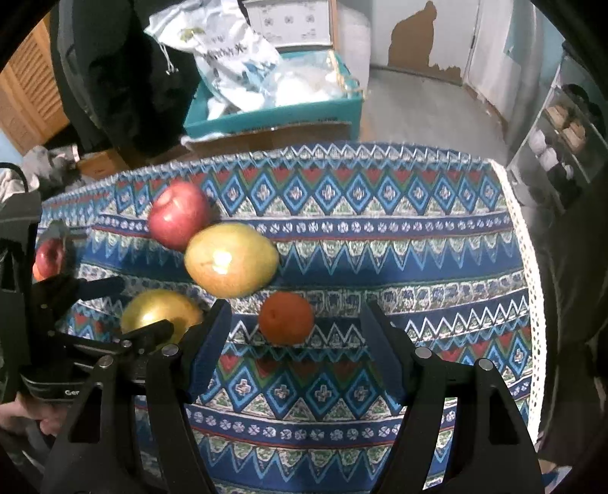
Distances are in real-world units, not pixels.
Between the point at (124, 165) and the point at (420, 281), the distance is 100.9 centimetres.
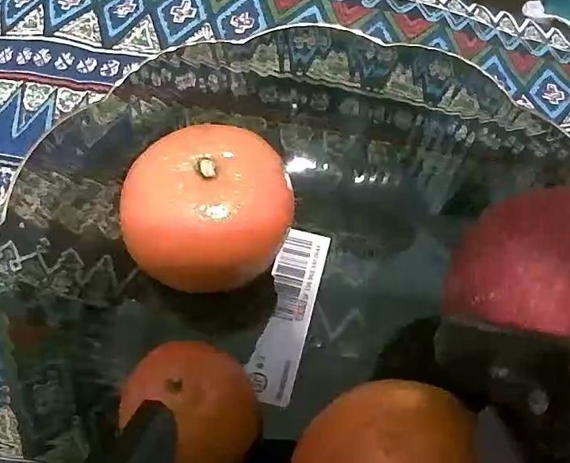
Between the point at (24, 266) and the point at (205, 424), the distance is 9.6 centimetres.
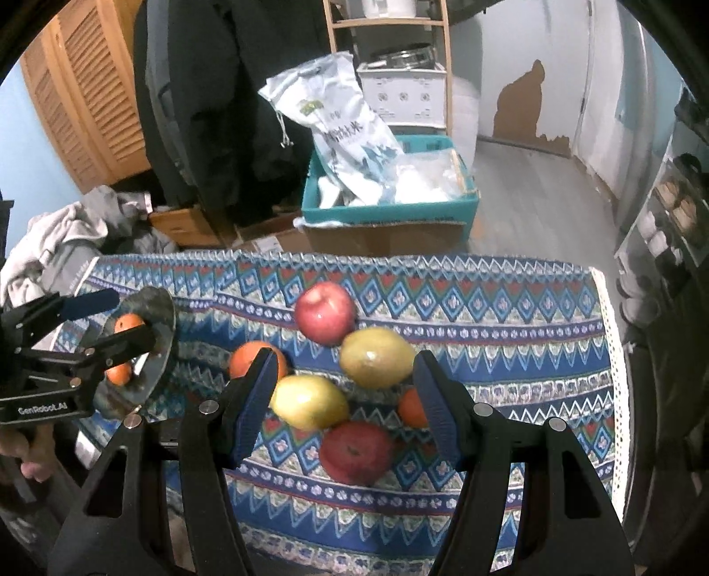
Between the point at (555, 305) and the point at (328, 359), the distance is 32.2 centimetres.
